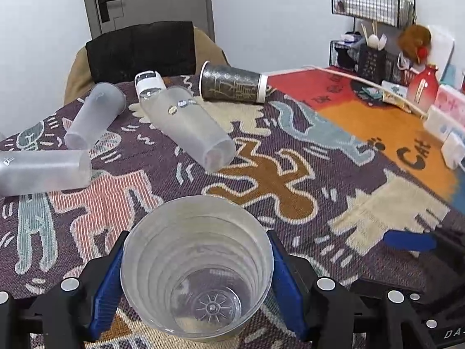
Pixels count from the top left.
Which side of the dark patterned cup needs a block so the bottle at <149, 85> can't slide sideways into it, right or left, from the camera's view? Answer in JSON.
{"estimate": "left"}

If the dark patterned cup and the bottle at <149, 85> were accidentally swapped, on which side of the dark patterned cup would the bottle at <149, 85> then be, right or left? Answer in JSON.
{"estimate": "right"}

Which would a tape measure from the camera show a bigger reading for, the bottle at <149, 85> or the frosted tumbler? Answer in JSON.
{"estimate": "the bottle"}

